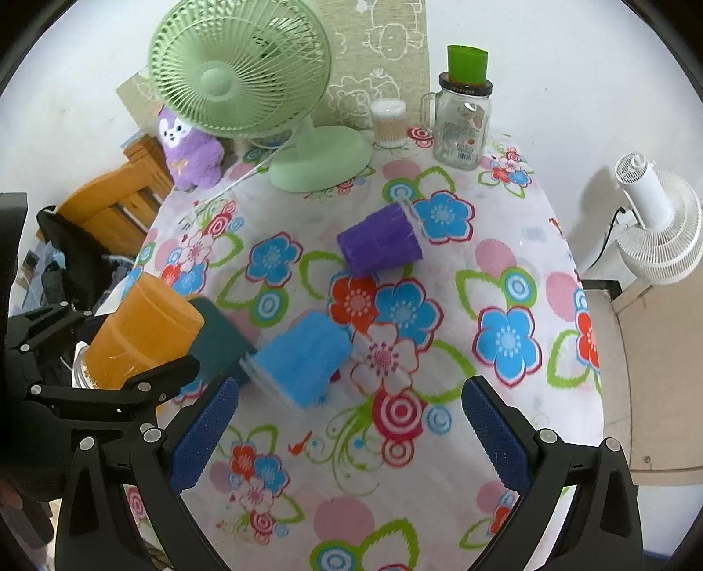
Input: Is the blue cup at (303, 360) the wrong answer to 'which is more to the right in this image, the blue cup at (303, 360) or the purple plush toy?'
Output: no
Input: To centre the purple plush toy in the photo, should the purple plush toy be slid right or left, as seen from the camera?
Output: right
Input: Which would a lidar pulse from the camera bounce back from sooner: the purple cup at (380, 241) or the purple plush toy?
Output: the purple cup
Input: If the aim is to nudge the purple cup at (380, 241) so it ends up nearer the dark teal cup at (217, 342), should the gripper contact the purple cup at (380, 241) on its left or right side from the camera's perspective?
Output: right
